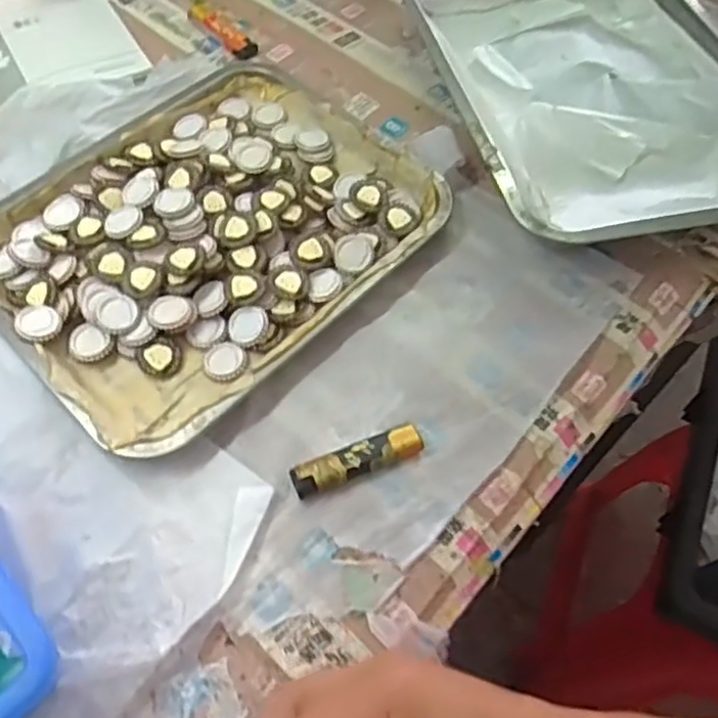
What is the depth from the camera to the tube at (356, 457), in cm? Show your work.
Edge pixels: (293, 486), (423, 436)
True span across the view ~ 8.3 cm
Span in the image = sqrt((423 - 293)**2 + (486 - 436)**2) = 139 px
Focal length ~ 710 px
Distance from the camera = focal length * true span / span in the image = 710 * 8.3 / 139 = 42.4 cm
